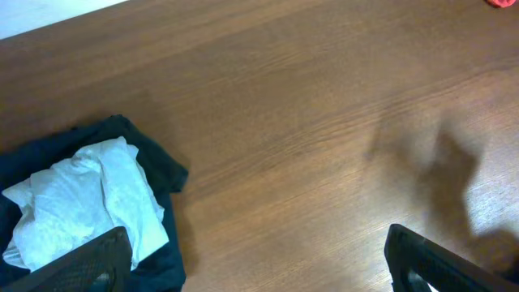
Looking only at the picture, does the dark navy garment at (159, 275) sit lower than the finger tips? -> Yes
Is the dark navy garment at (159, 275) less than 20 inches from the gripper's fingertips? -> Yes
